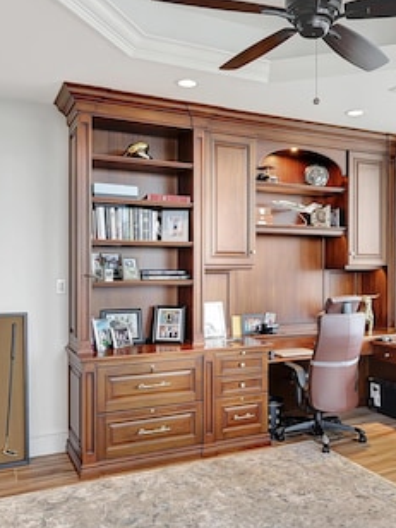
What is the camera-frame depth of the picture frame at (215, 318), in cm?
430.9
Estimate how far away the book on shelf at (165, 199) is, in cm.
389.7
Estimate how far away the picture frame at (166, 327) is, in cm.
406.6
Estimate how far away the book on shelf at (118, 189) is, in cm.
374.8
